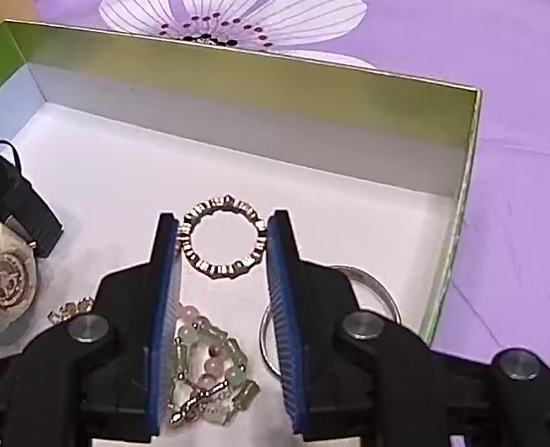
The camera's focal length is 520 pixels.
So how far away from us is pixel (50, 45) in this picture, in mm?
272

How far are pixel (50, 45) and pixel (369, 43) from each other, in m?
0.21

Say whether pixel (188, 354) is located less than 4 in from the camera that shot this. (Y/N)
N

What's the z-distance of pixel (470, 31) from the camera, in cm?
32

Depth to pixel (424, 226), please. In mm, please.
244

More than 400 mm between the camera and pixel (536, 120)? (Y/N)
N

